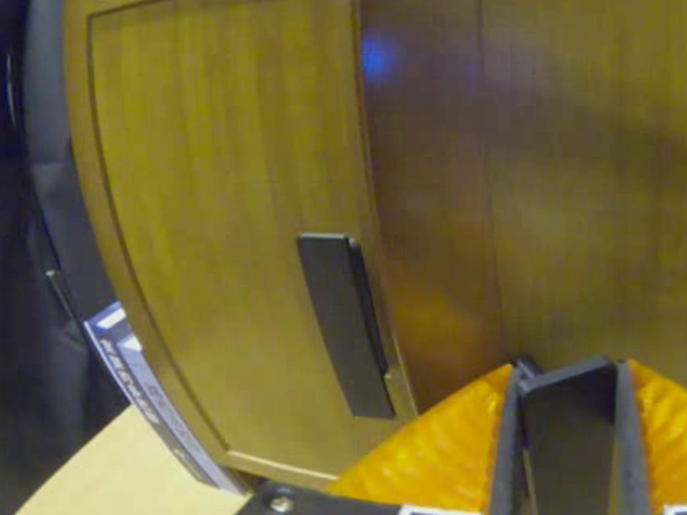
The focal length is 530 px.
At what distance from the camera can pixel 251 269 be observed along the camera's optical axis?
1.124ft

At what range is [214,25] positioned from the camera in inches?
10.72

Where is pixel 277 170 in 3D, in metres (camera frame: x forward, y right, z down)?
(0.297, -0.039, -0.053)

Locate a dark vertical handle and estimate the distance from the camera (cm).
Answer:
(344, 323), 29.9 cm

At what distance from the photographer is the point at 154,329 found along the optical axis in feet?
1.385

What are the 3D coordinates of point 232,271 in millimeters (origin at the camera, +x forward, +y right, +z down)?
(351, -77, 13)

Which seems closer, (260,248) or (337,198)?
(337,198)

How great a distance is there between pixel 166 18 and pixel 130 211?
15.5 cm

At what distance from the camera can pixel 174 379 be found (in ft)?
1.480

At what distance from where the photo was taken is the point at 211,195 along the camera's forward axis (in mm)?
327

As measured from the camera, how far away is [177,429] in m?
0.518

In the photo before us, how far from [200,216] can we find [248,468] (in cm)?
31.1

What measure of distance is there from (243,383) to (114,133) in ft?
0.748

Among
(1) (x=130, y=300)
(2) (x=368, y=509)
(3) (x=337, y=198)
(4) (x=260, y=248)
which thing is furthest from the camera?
(1) (x=130, y=300)

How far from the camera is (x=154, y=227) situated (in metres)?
0.365

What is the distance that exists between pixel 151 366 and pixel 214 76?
30.4 centimetres

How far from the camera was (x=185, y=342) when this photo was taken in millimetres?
418

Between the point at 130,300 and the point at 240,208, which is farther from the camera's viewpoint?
the point at 130,300
